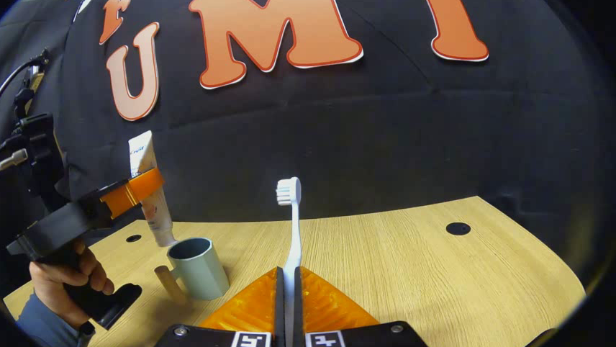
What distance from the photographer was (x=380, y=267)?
337 mm

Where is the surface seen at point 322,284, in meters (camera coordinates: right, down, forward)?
(0.010, 0.071, 0.118)

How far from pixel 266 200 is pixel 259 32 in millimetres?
446

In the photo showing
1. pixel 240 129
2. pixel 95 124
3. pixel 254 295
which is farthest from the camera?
pixel 95 124

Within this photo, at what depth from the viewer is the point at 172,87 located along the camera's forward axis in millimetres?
479

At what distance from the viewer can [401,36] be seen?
0.360 m

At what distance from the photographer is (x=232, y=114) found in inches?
19.10

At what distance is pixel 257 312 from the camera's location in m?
0.087

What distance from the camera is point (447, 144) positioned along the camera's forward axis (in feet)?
1.438

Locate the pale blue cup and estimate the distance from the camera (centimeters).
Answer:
[196,268], 28.1 centimeters

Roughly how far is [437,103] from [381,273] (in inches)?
15.02

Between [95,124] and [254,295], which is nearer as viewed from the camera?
[254,295]

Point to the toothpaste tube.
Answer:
(158,220)

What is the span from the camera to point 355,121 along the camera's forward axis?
45.2 centimetres

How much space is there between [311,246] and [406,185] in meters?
0.256

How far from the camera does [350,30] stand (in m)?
0.374

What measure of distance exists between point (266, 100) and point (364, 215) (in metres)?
0.366

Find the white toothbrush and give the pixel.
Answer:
(293,243)

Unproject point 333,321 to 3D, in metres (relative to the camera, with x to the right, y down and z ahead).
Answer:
(0.013, 0.073, 0.081)

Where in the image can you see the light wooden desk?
[398, 278]

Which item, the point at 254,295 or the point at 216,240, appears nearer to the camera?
the point at 254,295
